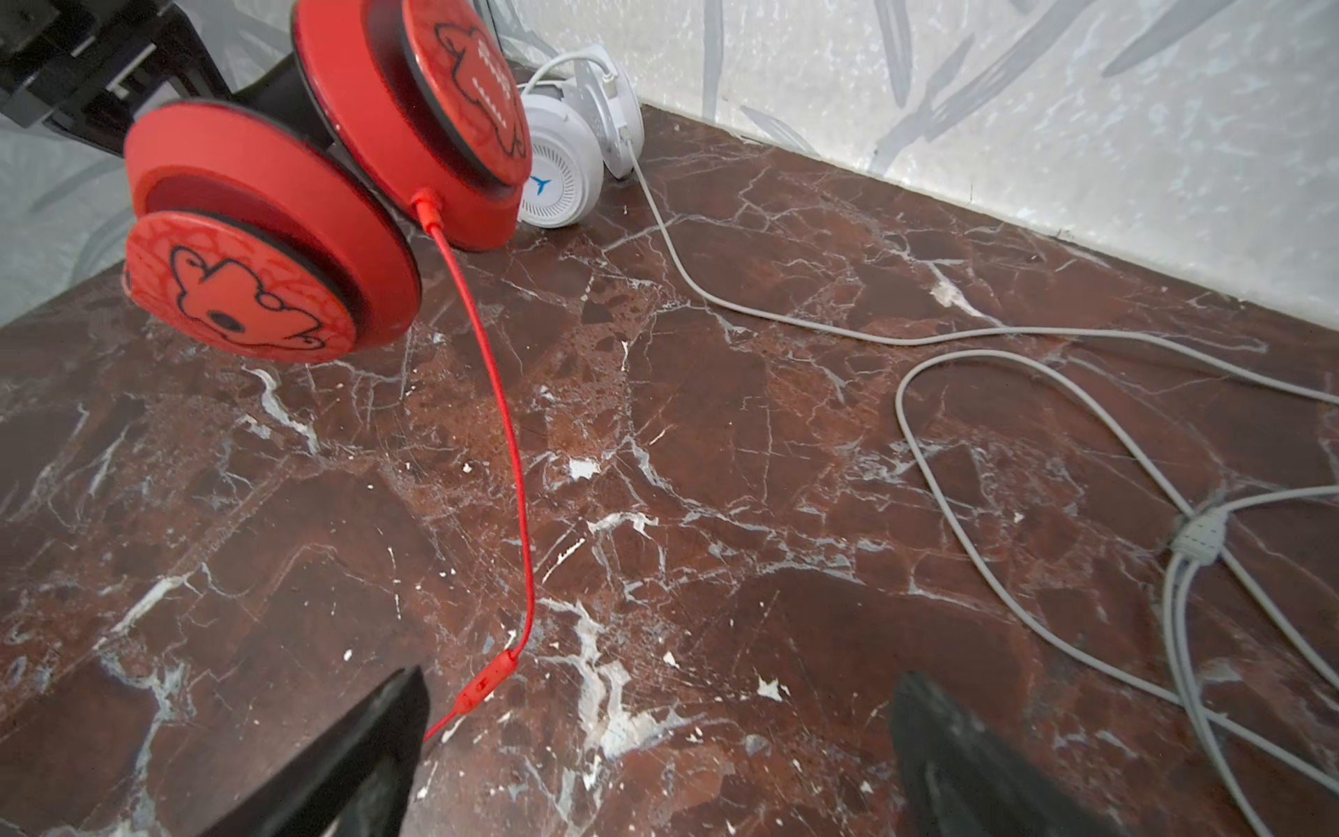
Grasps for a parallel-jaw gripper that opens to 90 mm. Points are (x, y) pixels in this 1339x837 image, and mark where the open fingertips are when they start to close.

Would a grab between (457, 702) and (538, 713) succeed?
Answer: No

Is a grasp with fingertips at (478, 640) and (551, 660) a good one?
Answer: No

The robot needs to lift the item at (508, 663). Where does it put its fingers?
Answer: [[472, 461], [495, 319]]

